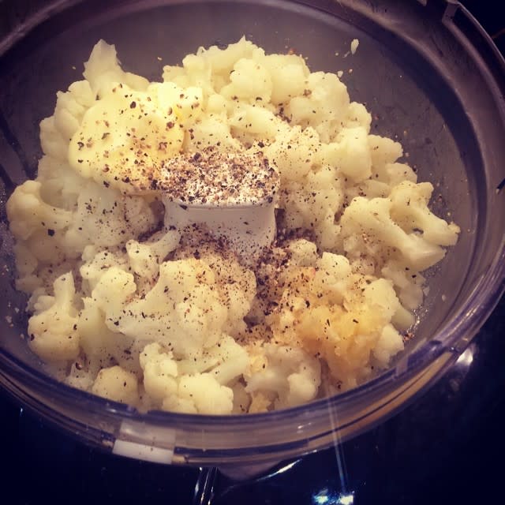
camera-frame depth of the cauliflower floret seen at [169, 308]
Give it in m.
0.302 metres
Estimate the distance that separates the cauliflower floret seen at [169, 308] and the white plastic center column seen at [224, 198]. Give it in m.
0.044 metres
